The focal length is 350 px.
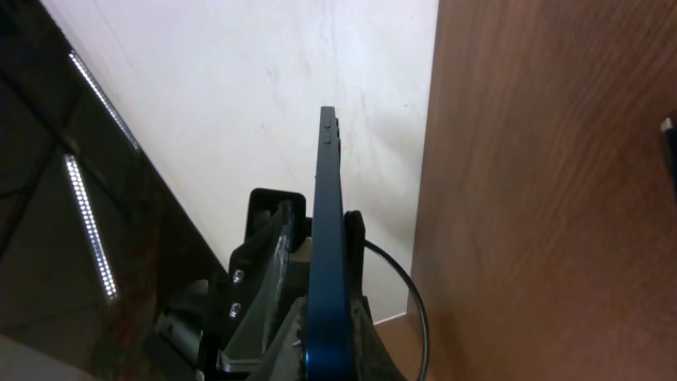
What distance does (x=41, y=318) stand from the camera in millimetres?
1647

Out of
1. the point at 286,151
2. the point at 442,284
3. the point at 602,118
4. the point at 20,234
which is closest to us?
the point at 602,118

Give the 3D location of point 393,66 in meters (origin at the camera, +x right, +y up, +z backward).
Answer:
(0.070, 0.156, -0.435)

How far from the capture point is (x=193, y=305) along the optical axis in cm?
26.2

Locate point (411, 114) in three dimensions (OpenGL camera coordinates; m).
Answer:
(0.106, 0.110, -0.499)

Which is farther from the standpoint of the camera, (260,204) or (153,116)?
(153,116)

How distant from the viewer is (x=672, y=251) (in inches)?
8.27

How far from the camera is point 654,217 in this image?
0.215 metres

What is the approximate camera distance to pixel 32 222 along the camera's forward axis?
161.5 centimetres

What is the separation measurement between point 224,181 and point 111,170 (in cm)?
172.9

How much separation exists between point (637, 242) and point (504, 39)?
192 millimetres

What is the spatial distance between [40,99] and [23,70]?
132mm

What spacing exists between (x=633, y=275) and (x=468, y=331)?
38.0 centimetres

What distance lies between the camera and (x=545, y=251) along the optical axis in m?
0.325

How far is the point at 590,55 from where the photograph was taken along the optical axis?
0.228 meters

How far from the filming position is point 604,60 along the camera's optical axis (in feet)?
0.722

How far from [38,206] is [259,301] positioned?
2.035 metres

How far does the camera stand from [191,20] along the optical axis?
0.338m

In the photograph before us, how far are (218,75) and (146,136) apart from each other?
0.396 feet

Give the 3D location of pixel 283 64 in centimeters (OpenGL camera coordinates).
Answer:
(-6.4, 14.5, -39.5)

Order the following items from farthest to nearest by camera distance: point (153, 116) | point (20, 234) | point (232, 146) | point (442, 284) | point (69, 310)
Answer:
point (69, 310) > point (20, 234) > point (442, 284) > point (232, 146) > point (153, 116)

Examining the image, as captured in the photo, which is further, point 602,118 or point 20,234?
point 20,234

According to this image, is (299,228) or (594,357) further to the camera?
(594,357)
